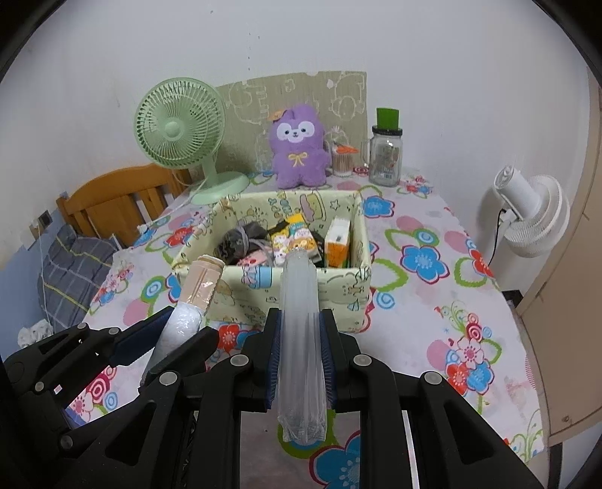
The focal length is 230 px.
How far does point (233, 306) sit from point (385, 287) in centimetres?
19.0

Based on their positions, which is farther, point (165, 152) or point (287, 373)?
point (165, 152)

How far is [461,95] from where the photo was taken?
408 millimetres

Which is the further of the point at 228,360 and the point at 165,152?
the point at 165,152

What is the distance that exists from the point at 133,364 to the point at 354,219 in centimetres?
34.2

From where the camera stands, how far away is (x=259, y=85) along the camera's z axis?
0.483 meters

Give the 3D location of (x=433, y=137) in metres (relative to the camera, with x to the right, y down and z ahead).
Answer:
(0.386, -0.346, 0.518)

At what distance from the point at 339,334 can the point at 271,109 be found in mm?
621

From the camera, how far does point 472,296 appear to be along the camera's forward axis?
253 millimetres

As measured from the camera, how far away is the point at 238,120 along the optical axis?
55.5 cm

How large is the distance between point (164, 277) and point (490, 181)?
954 mm

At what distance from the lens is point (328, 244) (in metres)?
0.244

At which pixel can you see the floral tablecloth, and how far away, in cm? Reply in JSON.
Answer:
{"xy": [433, 301], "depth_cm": 26.0}

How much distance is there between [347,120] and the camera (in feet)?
1.750

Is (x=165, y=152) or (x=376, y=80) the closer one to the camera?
(x=165, y=152)

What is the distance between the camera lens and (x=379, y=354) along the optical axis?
8.74 inches

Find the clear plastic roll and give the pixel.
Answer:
(300, 331)

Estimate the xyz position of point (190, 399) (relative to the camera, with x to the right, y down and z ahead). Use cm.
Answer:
(-3.7, 4.8, 6.2)

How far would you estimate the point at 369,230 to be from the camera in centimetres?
38.4
